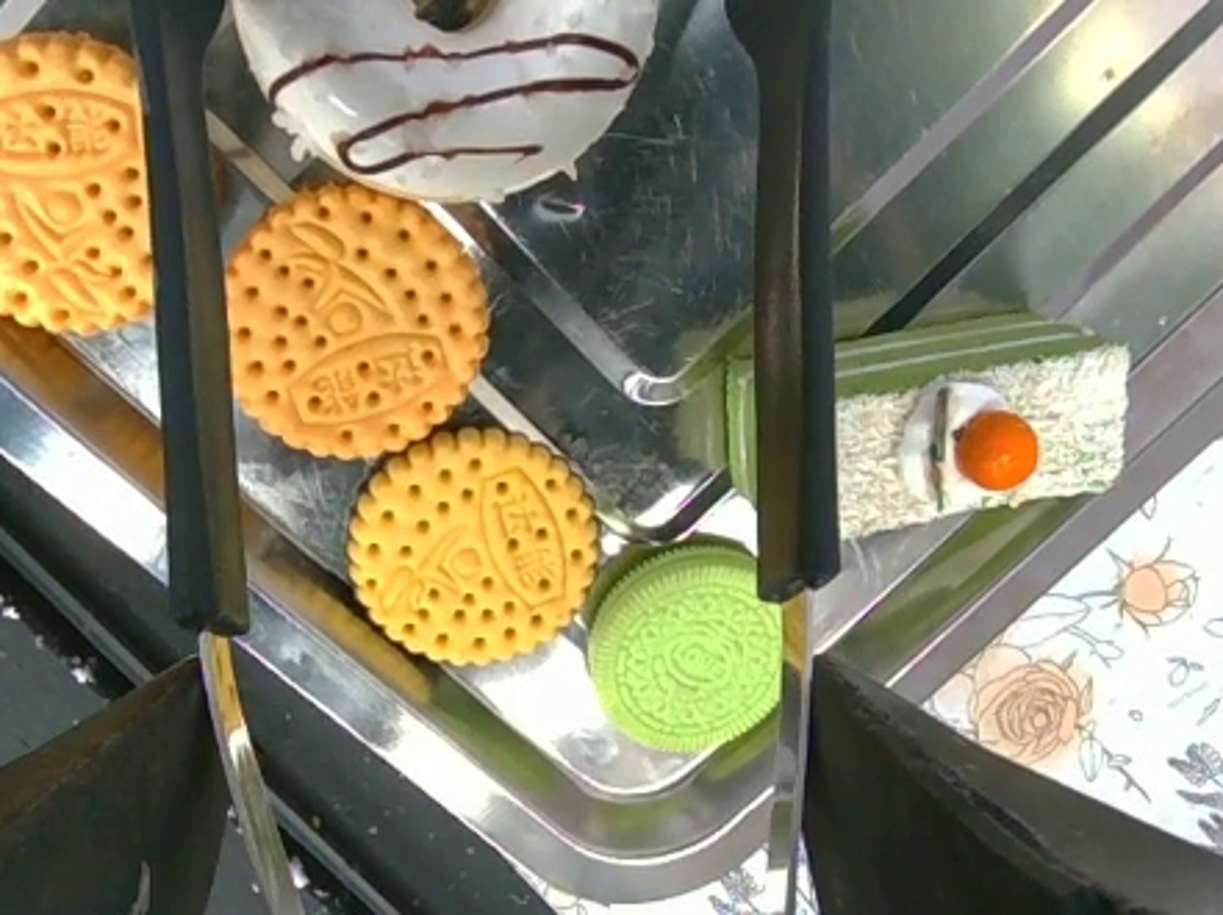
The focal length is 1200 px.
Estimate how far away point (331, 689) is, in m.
0.235
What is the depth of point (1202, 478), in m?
0.261
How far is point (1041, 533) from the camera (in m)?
0.250
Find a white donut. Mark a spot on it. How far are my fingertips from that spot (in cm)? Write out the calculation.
Where the fingertips would meet: at (510, 682), depth ≈ 14.9 cm
White donut: at (442, 117), depth ≈ 18.0 cm
Forward = object depth - fingertip depth = 18.0 - 14.9 = 3.1 cm
Right of the fingertips ≈ -1.0 cm
Down from the fingertips ≈ -8.1 cm
Total distance = sqrt(forward^2 + right^2 + down^2) = sqrt(3.1^2 + (-1.0)^2 + (-8.1)^2) = 8.7 cm
